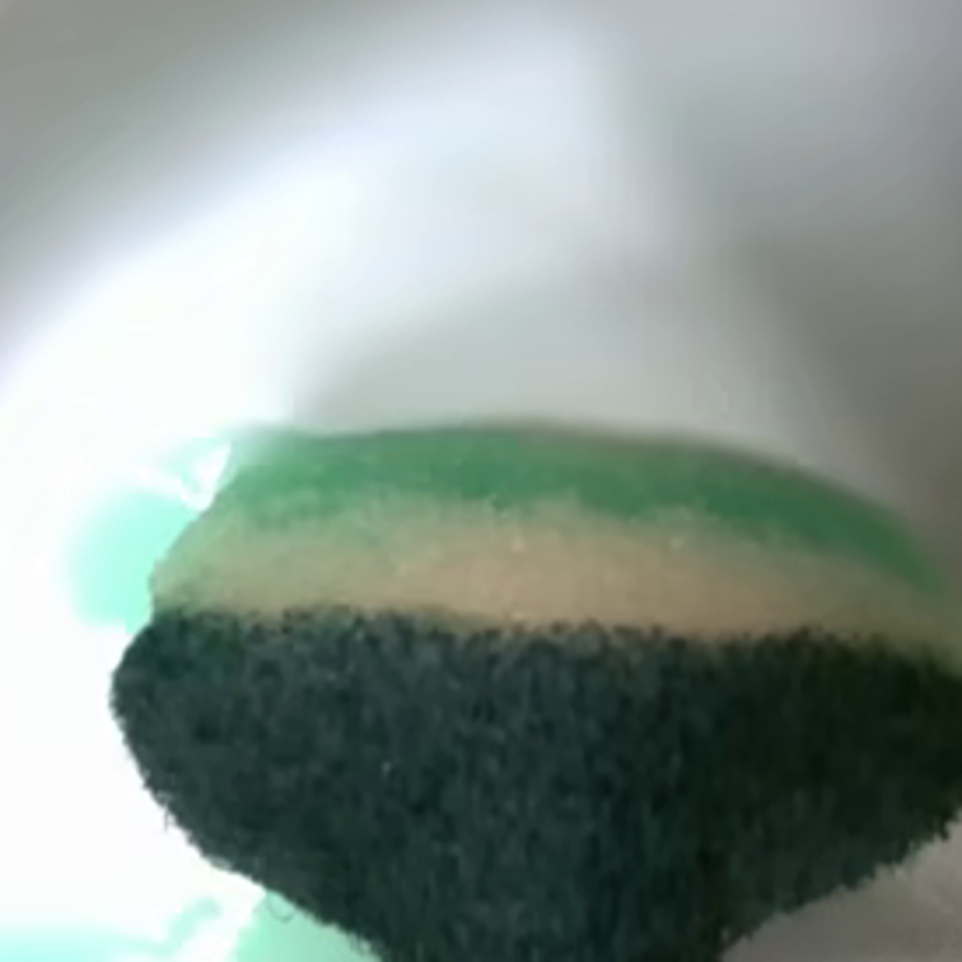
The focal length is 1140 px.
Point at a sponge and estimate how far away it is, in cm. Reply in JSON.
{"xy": [554, 704], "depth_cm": 6.7}
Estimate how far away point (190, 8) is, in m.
0.077
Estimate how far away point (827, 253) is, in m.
0.085
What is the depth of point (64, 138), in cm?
7.9
